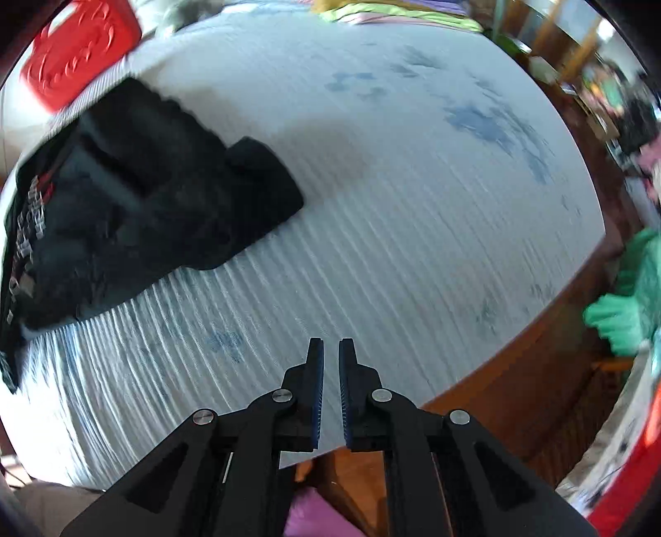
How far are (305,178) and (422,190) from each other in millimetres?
88

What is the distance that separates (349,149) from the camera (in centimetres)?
18.4

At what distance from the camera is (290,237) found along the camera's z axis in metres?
0.17

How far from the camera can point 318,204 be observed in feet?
0.57

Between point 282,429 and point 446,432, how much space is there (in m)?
0.05

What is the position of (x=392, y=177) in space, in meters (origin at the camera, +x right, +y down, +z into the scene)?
(0.048, -0.076, 0.178)

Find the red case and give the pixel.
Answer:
(78, 49)

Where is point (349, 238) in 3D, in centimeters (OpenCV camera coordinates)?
(1.4, -2.7, 17.0)

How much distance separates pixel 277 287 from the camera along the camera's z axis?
6.48 inches

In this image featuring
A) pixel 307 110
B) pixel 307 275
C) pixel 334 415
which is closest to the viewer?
pixel 334 415

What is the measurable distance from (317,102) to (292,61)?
0.10 m

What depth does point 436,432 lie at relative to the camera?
6.2cm

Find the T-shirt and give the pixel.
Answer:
(136, 206)

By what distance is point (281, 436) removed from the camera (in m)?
0.06

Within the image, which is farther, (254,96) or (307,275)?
(254,96)

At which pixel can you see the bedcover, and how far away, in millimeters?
(413,206), 174 millimeters

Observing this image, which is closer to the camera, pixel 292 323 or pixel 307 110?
pixel 292 323

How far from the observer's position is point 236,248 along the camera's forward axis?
0.515 feet

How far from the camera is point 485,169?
0.591 feet

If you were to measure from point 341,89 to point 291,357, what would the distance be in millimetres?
242
